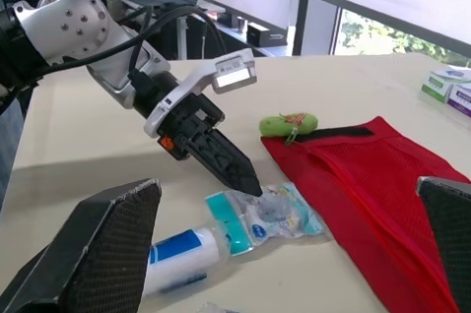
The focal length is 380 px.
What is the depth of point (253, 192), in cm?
35.9
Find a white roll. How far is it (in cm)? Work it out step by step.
Pixel: (181, 259)
Edge pixels: (172, 237), (188, 283)
Size in the image = sqrt((188 - 172)**2 + (283 - 237)**2) = 49 px
Actual size ~ 3.7 cm
Depth = focal length * actual size / size in the image = 380 * 3.7 / 49 = 28.7 cm
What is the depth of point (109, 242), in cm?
7.1
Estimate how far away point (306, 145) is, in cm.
45.8
